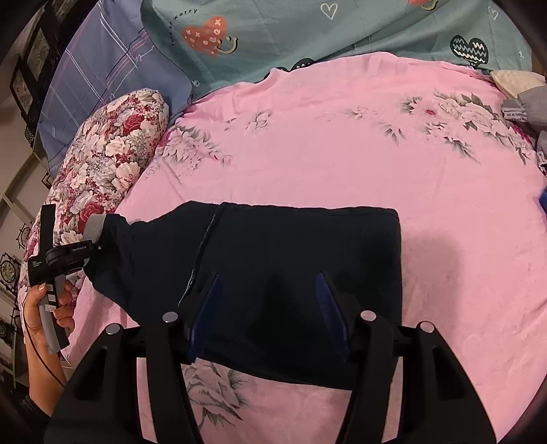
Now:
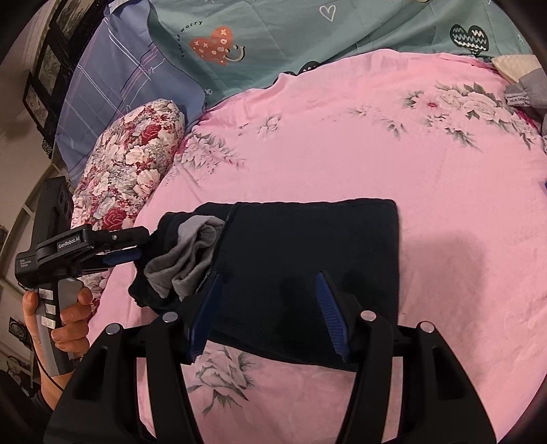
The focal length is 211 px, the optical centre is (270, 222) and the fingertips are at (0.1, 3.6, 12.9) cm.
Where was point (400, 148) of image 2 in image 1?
[398, 154]
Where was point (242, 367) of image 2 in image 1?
[233, 385]
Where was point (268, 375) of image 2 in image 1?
[262, 394]
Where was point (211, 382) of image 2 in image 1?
[200, 399]
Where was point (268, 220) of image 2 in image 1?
[259, 224]
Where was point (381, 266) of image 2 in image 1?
[384, 281]
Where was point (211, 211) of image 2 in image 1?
[195, 211]
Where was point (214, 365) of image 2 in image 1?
[202, 382]
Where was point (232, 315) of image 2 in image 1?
[221, 332]
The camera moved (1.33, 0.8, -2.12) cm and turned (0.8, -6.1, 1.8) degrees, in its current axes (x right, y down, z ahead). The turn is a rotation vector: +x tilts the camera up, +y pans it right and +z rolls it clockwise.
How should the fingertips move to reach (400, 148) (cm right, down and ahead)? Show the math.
Match in image 1: (398, 154)
Lens distortion: significant, but it mostly cancels in the depth
Without the rotation = (398, 154) rotated by (-0.8, 6.1, -1.8) degrees = (428, 148)
Parallax in x = 428 − 400 = 28 px
Pixels from centre = 428 − 270 = 158 px
Depth = (focal length × move right − pixels from centre × move ahead) / parallax = (211 × 1.33 − 158 × (-2.12)) / 28 = (280.63 − (-334.96)) / 28 = 615.59 / 28 = 22.0 cm
Right of the camera ≈ 16.5 cm
Down from the camera ≈ -9.4 cm
From the fingertips = (right, down, depth) − fingertips = (16.5, -9.4, 22.0) − (0.1, 3.6, 12.9) = (16.4, -13.0, 9.1) cm
Between the fingers? no
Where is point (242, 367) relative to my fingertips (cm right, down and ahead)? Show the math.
Match in image 1: (233, 385)
Lens distortion: too large to triangulate
Depth by eye ≈ 16.0 cm
Right of the camera ≈ -2.6 cm
Down from the camera ≈ 13.4 cm
From the fingertips = (right, down, depth) − fingertips = (-2.6, 13.4, 16.0) − (0.1, 3.6, 12.9) = (-2.7, 9.8, 3.1) cm
Between the fingers? no
